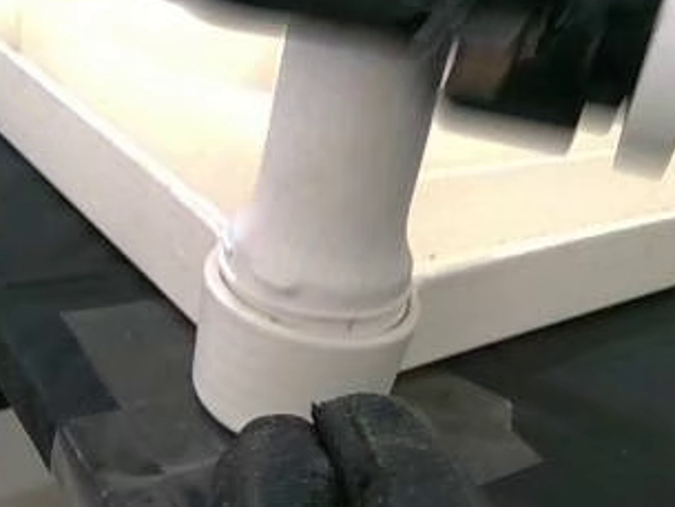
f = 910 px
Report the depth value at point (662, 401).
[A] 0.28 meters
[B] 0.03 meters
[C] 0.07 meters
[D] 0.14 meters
A
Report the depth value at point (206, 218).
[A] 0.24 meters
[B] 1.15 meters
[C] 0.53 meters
A
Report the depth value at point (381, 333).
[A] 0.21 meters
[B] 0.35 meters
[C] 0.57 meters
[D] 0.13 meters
A
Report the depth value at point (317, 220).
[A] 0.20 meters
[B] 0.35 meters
A
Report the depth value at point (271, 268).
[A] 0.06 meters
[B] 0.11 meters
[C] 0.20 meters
C
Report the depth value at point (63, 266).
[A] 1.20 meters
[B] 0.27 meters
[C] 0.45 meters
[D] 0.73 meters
B
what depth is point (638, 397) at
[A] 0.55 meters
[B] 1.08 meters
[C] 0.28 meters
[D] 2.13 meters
C
